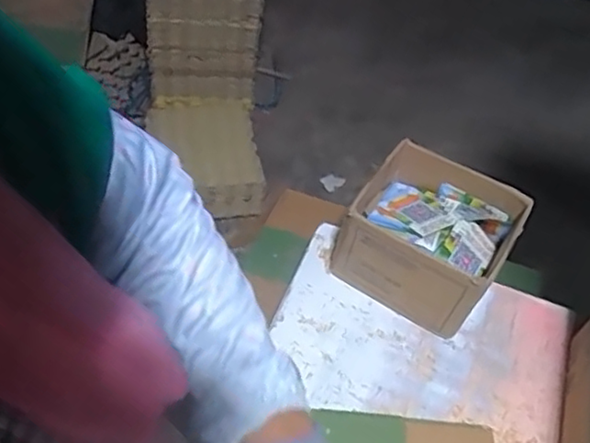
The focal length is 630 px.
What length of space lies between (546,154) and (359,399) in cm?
154.2

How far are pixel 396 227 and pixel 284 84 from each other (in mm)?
1421

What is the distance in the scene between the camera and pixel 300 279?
775 mm

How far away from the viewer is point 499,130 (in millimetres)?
2082

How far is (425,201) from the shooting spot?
2.507 ft

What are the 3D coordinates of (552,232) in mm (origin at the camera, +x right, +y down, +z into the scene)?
(793, 32, 1988)

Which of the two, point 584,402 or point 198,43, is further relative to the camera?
point 198,43

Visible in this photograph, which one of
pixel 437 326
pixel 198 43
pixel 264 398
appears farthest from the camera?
pixel 198 43

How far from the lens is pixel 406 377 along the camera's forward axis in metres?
0.706

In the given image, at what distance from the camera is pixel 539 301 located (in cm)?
77.7

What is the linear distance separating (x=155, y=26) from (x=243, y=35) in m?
0.232

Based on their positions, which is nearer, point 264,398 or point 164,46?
point 264,398

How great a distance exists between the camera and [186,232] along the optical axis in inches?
15.97

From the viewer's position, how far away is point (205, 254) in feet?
1.338

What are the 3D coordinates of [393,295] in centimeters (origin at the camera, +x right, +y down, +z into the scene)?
(11.3, 8.5, 73.6)

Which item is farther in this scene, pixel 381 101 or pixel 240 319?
pixel 381 101

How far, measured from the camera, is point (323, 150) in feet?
6.293

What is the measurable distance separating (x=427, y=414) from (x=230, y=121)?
1278 millimetres

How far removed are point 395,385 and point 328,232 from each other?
0.215 meters

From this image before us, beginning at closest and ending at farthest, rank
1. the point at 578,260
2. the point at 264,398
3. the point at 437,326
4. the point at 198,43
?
the point at 264,398
the point at 437,326
the point at 198,43
the point at 578,260

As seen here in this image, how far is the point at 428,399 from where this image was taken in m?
0.682

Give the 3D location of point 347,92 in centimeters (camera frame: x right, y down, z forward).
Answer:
(17.9, -44.2, 217.1)

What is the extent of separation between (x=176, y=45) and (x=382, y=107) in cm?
77.1
